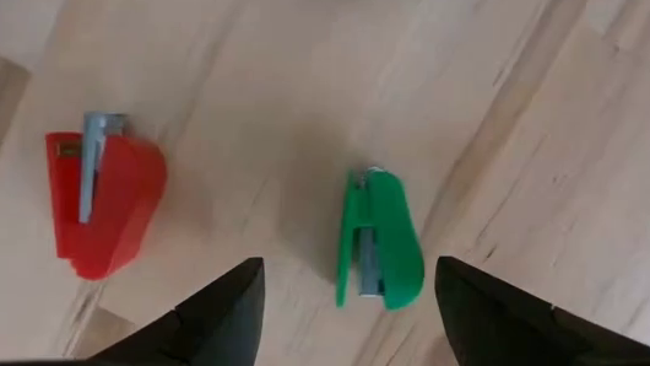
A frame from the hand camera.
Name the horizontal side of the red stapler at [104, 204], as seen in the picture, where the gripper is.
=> right
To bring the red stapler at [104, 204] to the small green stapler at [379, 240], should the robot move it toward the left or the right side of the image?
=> right
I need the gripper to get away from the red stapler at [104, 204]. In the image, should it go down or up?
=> down
